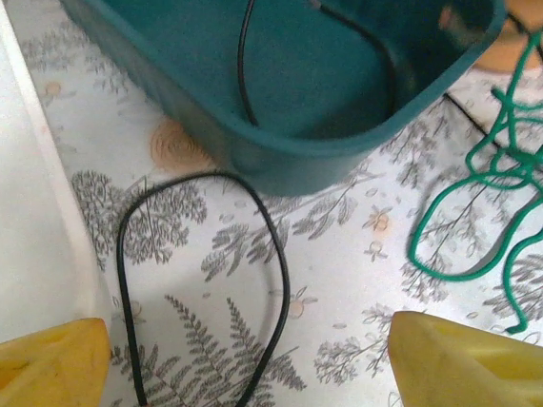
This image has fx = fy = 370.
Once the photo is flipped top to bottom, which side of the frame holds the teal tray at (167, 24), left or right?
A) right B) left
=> B
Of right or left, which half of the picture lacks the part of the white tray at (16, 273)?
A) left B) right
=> B
